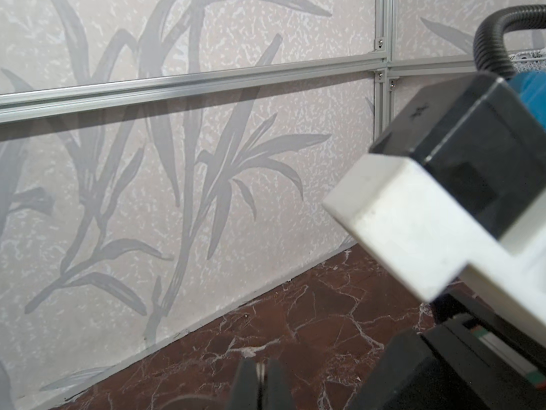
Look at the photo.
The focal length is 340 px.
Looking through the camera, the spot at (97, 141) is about 18.6 inches away.
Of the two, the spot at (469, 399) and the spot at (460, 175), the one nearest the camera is the spot at (460, 175).
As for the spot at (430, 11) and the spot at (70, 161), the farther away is the spot at (430, 11).
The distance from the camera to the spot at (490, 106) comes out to 2.9 inches.
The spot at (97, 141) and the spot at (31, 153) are 3.2 inches apart.
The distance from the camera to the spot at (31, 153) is 16.9 inches.
